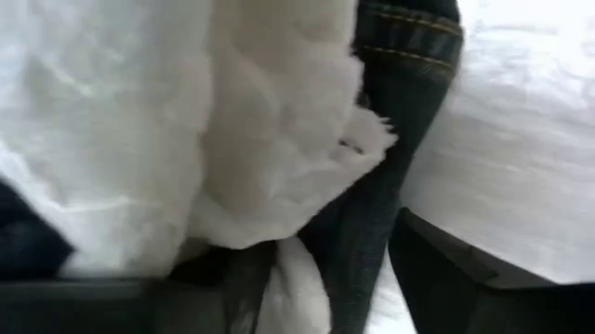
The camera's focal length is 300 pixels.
(1) Looking at this frame, how far are the fingertips from the dark garment at pixel (407, 42)?
(a) 63mm
(b) 120mm
Solution: a
